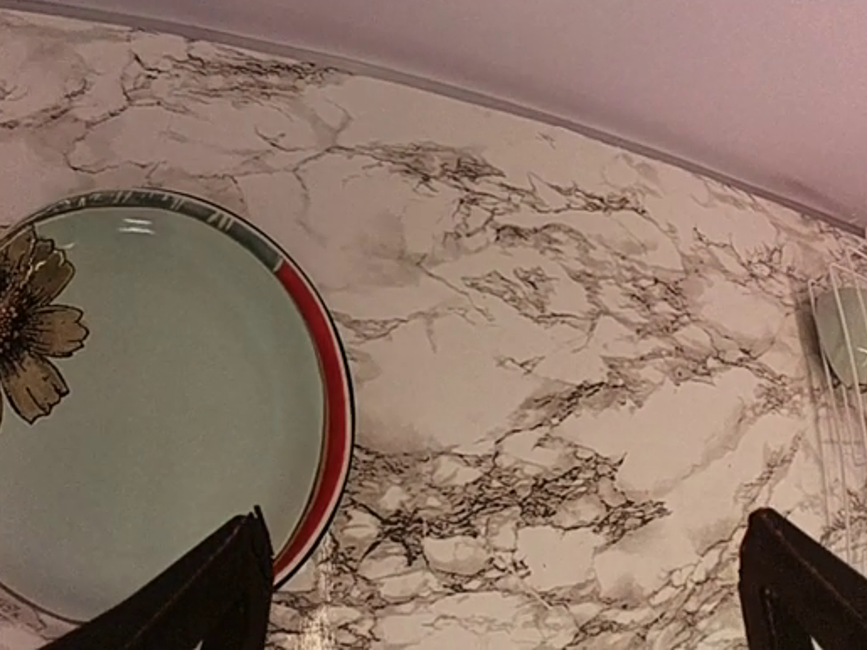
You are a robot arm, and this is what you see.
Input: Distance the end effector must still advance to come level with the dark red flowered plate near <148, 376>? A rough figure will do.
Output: 12 cm or so.
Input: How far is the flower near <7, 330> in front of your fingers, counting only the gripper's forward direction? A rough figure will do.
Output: I'd say 10 cm.
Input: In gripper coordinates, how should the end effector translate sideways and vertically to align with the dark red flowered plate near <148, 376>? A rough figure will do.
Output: The in-plane displacement from the gripper axis to the dark red flowered plate near <148, 376> amounts to 17 cm to the left and 6 cm down.
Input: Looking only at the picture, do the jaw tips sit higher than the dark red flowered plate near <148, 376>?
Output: No.
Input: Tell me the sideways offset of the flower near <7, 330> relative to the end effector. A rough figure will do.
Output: 23 cm to the left to line up with the flower near <7, 330>.
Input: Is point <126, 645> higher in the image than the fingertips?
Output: No.
